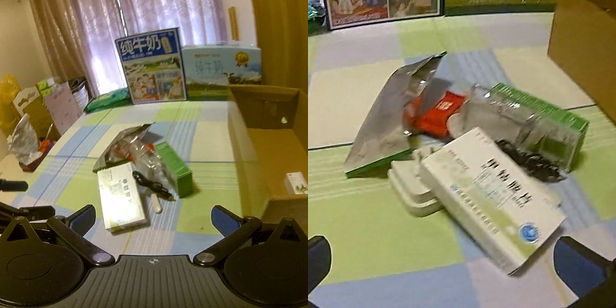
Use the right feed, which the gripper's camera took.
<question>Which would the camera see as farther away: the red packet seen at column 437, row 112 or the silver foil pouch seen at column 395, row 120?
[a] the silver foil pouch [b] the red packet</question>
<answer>b</answer>
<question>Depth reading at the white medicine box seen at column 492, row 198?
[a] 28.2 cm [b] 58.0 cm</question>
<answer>a</answer>
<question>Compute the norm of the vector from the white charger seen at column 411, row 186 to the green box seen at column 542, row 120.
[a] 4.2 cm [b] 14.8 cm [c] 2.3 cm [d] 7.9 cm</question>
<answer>b</answer>
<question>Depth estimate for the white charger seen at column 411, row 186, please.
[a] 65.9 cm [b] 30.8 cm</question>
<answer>b</answer>
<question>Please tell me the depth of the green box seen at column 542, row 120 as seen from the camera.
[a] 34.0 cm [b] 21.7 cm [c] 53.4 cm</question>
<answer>a</answer>
